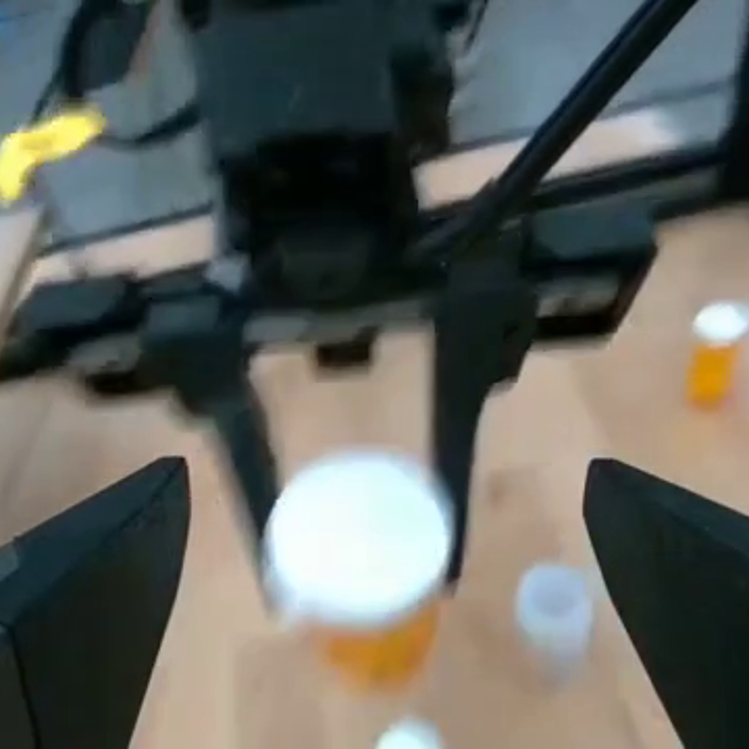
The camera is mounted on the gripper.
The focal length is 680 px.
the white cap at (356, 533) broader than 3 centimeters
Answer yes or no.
Yes.

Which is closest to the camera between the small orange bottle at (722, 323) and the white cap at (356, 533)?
white cap

